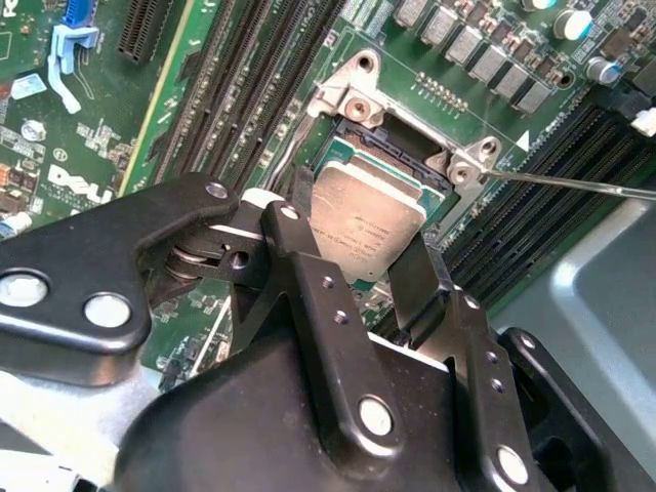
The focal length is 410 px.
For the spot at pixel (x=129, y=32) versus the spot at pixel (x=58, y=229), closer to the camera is the spot at pixel (x=58, y=229).
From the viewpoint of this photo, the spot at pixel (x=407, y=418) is 7 cm away.
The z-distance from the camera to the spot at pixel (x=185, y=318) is 20 cm.
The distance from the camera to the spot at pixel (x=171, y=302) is 20 cm.
